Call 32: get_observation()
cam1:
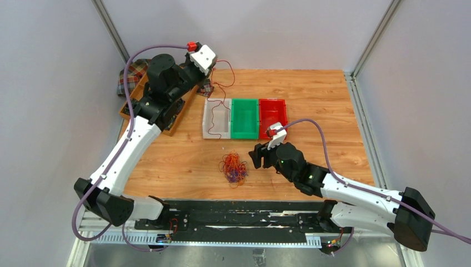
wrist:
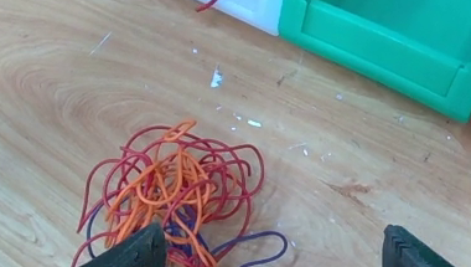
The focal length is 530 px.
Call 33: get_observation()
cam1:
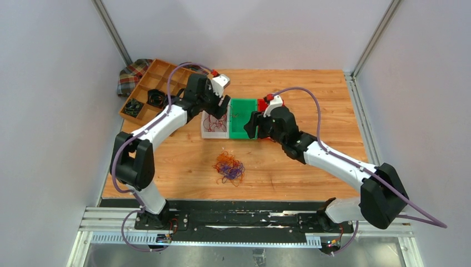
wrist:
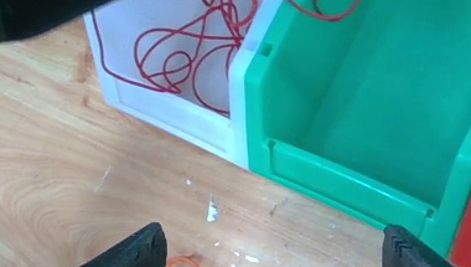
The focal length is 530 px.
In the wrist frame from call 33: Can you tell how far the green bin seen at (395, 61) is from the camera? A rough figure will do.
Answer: about 32 centimeters
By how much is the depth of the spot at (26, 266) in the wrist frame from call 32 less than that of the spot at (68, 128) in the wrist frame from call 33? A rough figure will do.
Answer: 9 centimeters
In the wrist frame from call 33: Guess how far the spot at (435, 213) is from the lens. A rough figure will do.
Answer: about 24 centimeters
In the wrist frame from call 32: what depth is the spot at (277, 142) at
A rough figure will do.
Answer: about 32 centimeters
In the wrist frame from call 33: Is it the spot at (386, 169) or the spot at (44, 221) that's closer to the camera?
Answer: the spot at (386, 169)
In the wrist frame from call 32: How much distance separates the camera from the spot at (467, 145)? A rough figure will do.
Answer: about 29 centimeters
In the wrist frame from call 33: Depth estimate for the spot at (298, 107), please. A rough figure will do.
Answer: about 30 centimeters
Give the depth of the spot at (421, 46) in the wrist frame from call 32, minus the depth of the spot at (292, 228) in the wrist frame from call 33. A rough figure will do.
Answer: -5 centimeters
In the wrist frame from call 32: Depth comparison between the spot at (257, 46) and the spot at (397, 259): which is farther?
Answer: the spot at (257, 46)
